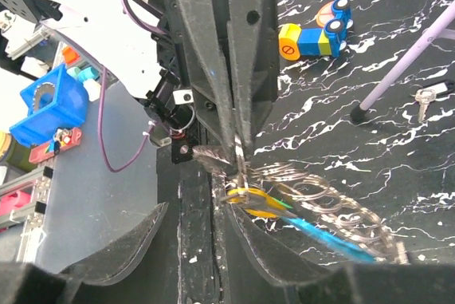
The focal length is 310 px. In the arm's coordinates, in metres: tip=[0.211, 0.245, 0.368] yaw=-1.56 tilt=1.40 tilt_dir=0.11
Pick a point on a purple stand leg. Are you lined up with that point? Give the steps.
Purple stand leg: at (417, 51)
Going straight down, the gripper lands at: (329, 296)
Gap right in the picture ≈ 0.169 m
Gap up in the picture ≈ 0.246 m
Picture right, in the arm's axes = (cos(yaw), sin(yaw)) = (cos(-1.56), sin(-1.56)) = (0.011, -1.000)
Picture up, in the arm's axes = (-sin(yaw), cos(yaw)) = (1.000, 0.011)
Move = gap right × picture right + gap up × picture up = 0.169 × (0.011, -1.000) + 0.246 × (1.000, 0.011) = (0.248, -0.166) m
New position = tip + move = (0.211, 0.245) + (0.248, -0.166) = (0.459, 0.079) m
Distance to move = √(0.248² + (-0.166)²) = 0.298 m
Lined up (within 0.02 m)? 0.298 ≥ 0.02, so no
